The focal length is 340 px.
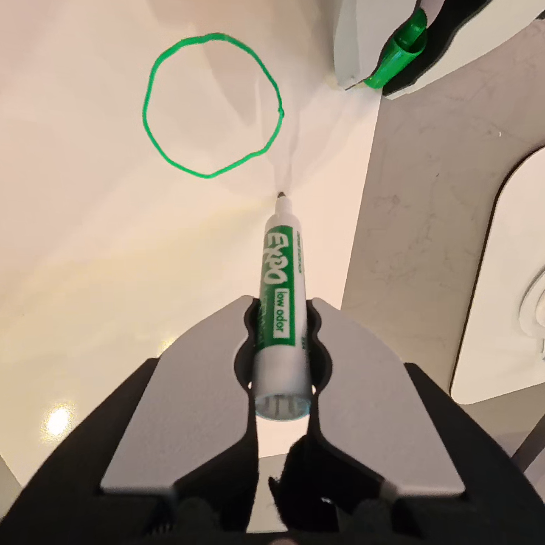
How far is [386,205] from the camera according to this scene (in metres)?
0.20

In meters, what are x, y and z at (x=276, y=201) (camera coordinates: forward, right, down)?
(0.176, 0.003, -0.032)

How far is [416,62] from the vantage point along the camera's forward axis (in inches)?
5.93

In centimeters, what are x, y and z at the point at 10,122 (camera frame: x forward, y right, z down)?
(15.1, -10.3, -5.7)

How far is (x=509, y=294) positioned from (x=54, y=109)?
0.968 feet

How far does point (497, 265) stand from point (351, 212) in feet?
0.40

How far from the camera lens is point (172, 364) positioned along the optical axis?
0.09 meters

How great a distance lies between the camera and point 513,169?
208 mm

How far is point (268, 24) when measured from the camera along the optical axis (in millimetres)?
156

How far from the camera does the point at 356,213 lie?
19.9 cm

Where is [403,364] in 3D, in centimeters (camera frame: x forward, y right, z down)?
(9.0, 3.6, 2.6)

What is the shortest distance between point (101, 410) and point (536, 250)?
280 millimetres

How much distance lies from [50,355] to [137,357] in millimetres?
46

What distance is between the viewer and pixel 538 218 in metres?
0.23

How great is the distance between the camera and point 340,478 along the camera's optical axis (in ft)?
0.21

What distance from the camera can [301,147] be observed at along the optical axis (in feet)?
0.59
